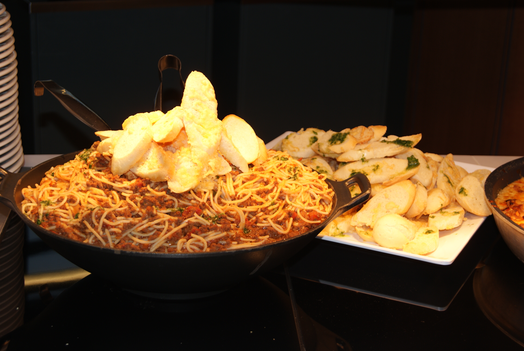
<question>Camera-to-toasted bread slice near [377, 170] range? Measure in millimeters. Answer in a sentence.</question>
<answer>The estimated depth of the toasted bread slice near [377, 170] from the camera is 951 mm.</answer>
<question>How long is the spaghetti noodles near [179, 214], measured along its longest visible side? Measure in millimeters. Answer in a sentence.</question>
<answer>The longest side of the spaghetti noodles near [179, 214] is approximately 340 mm.</answer>
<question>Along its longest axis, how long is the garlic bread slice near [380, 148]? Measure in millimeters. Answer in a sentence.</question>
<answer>The longest measurement of the garlic bread slice near [380, 148] is around 127 mm.</answer>
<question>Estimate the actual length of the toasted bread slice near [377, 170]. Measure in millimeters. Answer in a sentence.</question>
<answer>From one end to the other, the toasted bread slice near [377, 170] is roughly 118 mm.</answer>
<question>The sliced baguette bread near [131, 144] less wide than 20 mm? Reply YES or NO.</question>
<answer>NO</answer>
